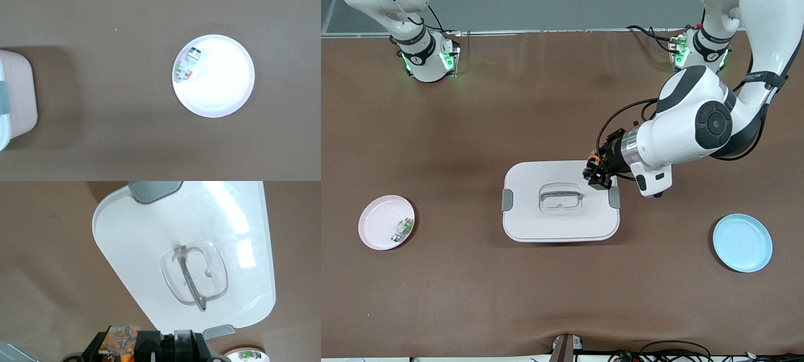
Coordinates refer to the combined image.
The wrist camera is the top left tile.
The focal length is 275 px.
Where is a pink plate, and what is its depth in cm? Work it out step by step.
Pixel: (220, 80)
Opposite edges: (171, 76), (254, 76)
Span in the image = 254 - 171 = 83 px
True span ≈ 18.7 cm
Distance from the camera = focal length × true span / span in the image = 275 × 18.7 / 83 = 62.0 cm
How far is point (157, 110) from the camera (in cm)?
66.0
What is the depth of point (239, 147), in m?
0.654
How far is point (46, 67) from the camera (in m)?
0.669
